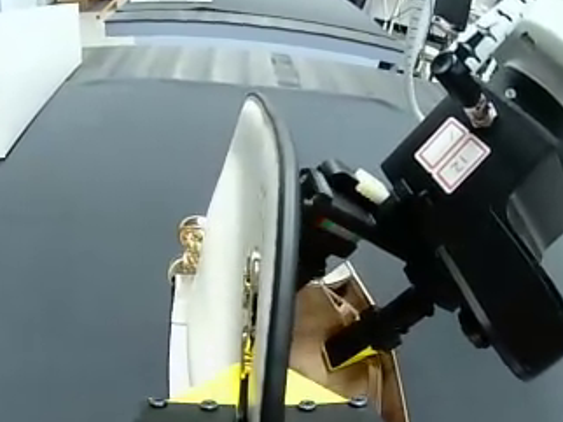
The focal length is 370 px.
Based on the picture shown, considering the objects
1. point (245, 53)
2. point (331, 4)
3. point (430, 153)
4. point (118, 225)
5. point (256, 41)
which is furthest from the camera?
point (331, 4)

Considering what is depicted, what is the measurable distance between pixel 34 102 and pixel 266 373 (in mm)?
645

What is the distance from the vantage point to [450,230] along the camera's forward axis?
132 millimetres

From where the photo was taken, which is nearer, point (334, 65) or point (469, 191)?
point (469, 191)

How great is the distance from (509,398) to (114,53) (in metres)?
0.982

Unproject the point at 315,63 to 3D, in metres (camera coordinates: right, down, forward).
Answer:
(0.087, -0.363, 0.863)

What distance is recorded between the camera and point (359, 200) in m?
0.159

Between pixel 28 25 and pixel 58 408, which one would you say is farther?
pixel 28 25

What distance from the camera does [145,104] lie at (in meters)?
0.596

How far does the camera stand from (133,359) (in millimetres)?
281

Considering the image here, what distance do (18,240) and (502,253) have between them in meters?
0.440

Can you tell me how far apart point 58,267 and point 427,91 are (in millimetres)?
896

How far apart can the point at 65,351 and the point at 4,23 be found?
731mm

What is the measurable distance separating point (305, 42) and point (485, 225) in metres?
1.136

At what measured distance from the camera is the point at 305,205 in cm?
14.0

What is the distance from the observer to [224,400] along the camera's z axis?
3.54 inches

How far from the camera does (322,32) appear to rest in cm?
114.0

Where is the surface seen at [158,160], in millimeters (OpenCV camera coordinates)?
(-167, -71, 484)

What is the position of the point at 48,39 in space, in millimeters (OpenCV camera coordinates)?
(-417, -325, 526)

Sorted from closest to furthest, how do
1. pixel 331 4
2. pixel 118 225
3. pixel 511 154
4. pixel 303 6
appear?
pixel 511 154 → pixel 118 225 → pixel 303 6 → pixel 331 4

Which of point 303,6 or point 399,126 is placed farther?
point 303,6

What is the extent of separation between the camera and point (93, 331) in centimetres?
29.1

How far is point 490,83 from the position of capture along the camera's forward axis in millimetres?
135
